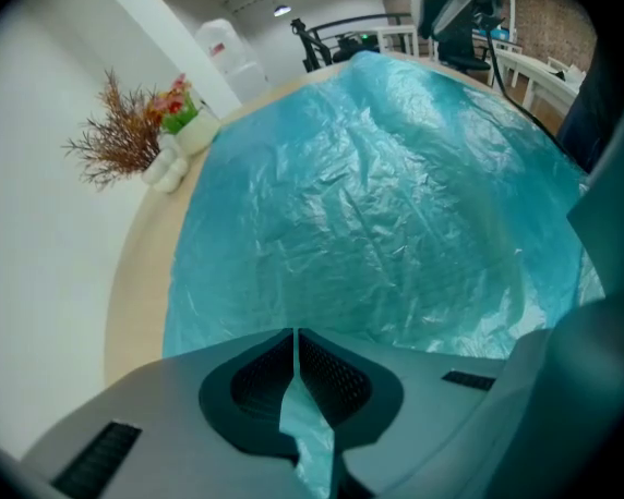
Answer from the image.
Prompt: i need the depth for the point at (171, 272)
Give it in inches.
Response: 7.2 inches, roughly.

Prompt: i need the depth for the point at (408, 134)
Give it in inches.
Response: 5.7 inches, roughly.

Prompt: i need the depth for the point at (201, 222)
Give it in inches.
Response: 7.8 inches, roughly.

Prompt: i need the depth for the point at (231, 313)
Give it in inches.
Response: 5.1 inches, roughly.

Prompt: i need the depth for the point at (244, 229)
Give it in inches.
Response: 6.3 inches, roughly.

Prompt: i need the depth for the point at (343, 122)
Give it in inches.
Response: 7.2 inches, roughly.

